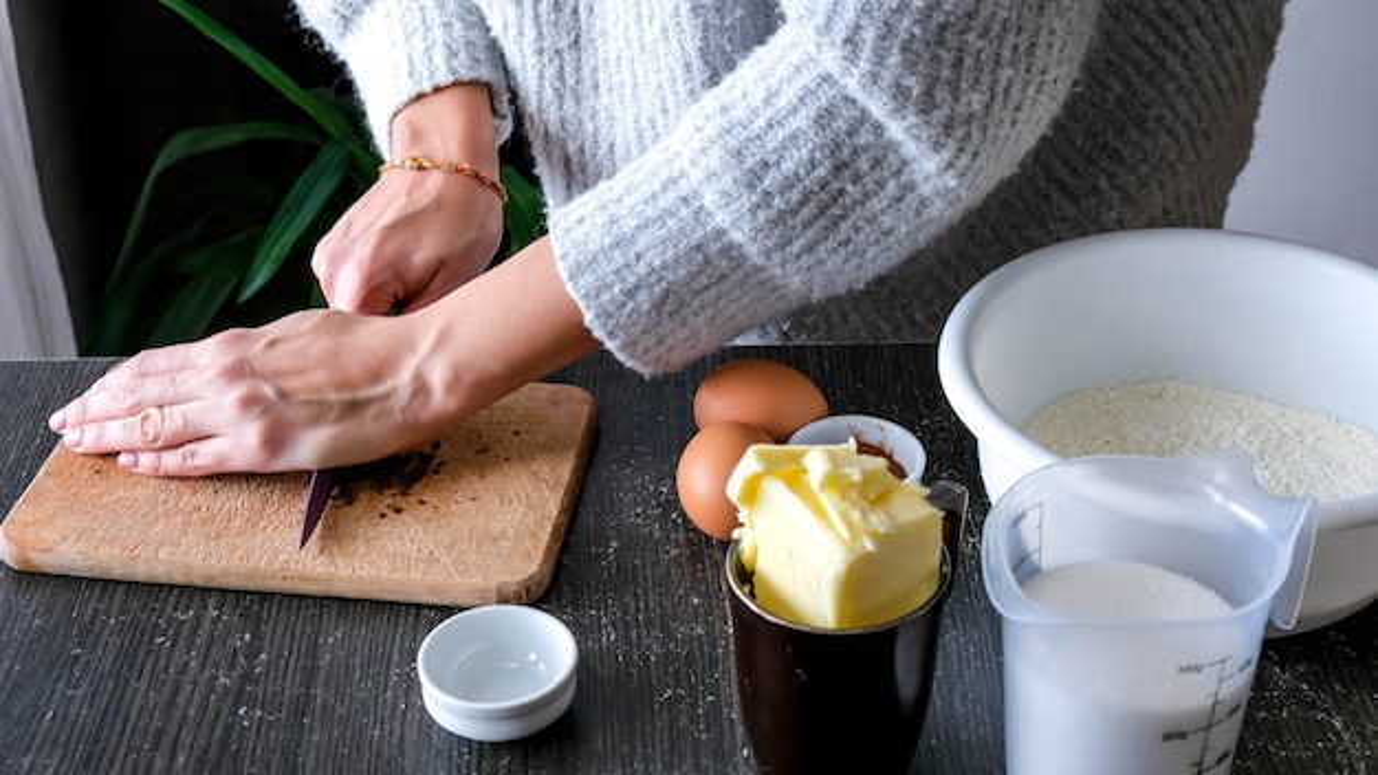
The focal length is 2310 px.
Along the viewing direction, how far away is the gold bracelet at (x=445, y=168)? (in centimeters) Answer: approximately 114.7 cm
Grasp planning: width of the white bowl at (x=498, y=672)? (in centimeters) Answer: approximately 6.3 cm
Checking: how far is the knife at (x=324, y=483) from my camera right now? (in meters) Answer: approximately 1.027 m
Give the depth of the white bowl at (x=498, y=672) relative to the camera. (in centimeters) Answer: approximately 92.5 cm
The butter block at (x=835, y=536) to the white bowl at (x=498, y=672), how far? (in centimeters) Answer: approximately 18.6 cm
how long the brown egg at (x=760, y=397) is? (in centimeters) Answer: approximately 5.8 cm
